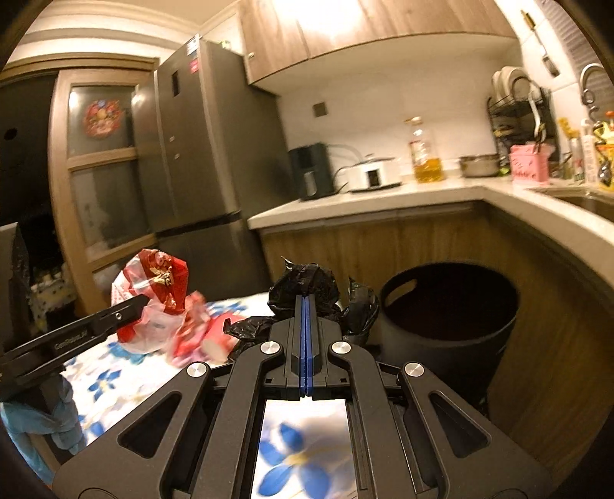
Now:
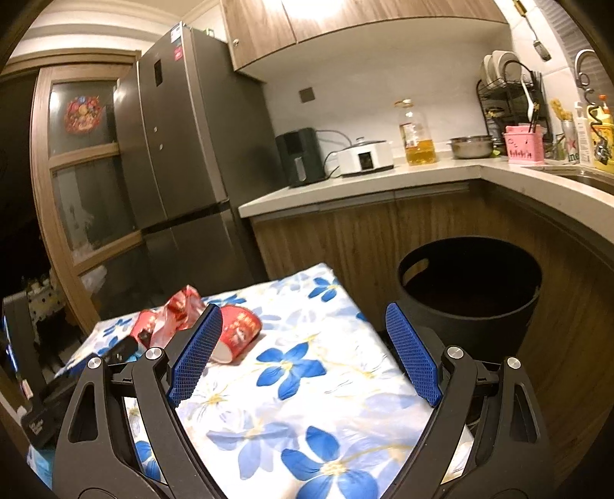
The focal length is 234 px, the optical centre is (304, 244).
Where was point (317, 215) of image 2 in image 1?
[323, 230]
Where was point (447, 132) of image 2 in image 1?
[456, 149]
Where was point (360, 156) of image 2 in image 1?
[368, 173]
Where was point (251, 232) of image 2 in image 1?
[260, 243]
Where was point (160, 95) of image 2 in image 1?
[177, 105]
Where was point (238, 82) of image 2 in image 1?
[253, 95]
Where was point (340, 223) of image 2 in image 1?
[345, 238]
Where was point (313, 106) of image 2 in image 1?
[326, 121]
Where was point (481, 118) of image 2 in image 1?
[491, 135]
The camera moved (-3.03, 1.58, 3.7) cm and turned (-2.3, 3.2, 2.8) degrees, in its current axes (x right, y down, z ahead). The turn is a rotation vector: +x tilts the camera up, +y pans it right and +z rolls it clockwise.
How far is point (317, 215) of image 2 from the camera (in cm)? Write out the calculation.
Match in image 1: (323, 230)
Lens distortion: small
With the camera's turn undone = (323, 230) rotated by (2.3, -3.2, -2.8) degrees = (309, 220)
Disparity in x = 309 - 317 = -8 px, too small to triangulate
Estimated depth ~ 89.7 cm
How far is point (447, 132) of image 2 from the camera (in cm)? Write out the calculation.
Match in image 1: (456, 149)
Lens distortion: too large to triangulate
Estimated depth ~ 102.9 cm
